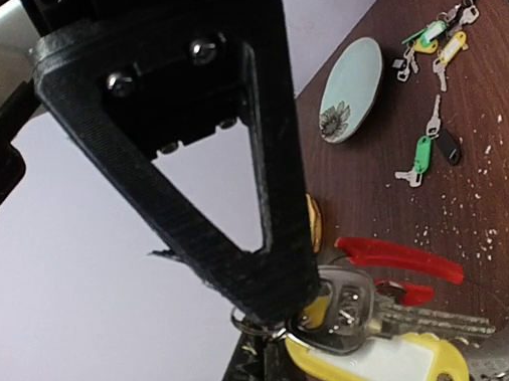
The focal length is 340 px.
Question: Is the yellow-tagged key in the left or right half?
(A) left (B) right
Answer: B

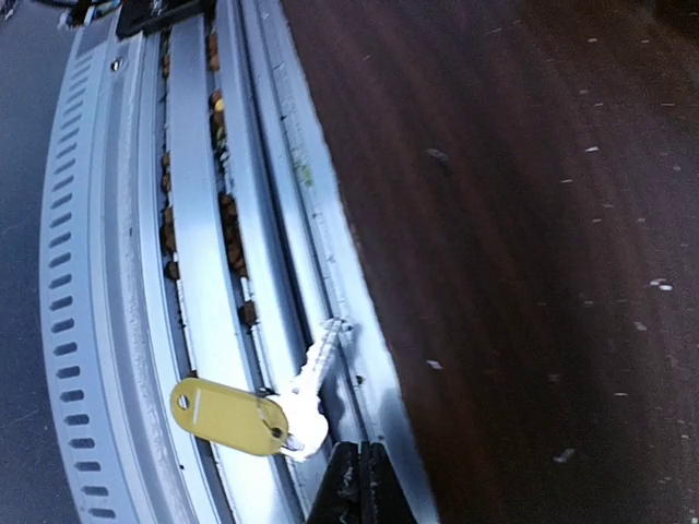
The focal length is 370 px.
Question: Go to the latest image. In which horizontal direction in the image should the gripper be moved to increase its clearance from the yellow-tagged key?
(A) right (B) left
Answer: A

